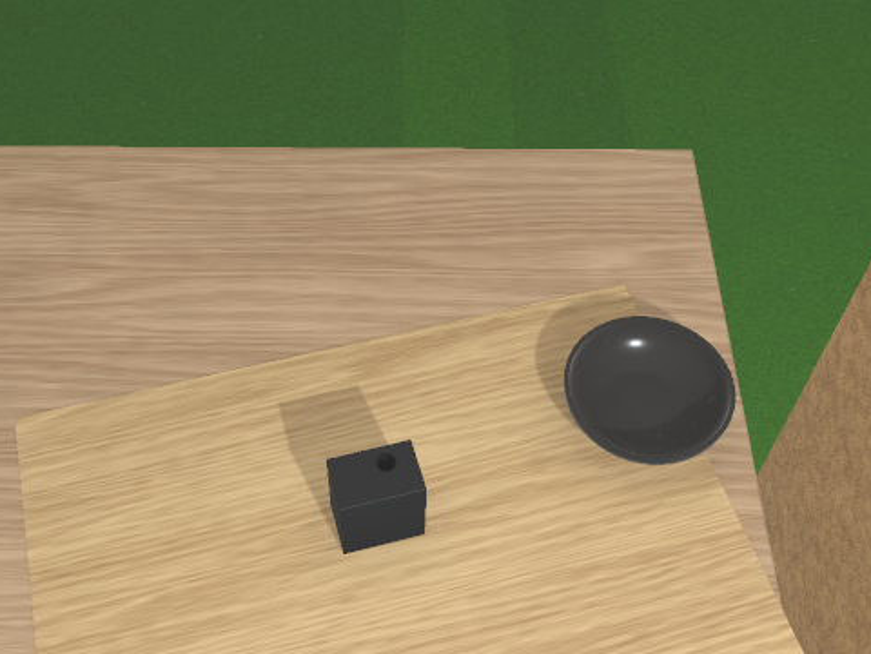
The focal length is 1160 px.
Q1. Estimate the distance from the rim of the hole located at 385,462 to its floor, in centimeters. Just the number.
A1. 2.3

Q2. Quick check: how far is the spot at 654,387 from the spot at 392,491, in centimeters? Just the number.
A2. 25.0

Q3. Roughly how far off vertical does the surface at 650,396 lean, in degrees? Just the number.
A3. 90

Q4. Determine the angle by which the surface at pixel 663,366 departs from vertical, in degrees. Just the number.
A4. 61

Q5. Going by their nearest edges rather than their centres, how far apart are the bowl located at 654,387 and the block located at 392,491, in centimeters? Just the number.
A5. 12.9

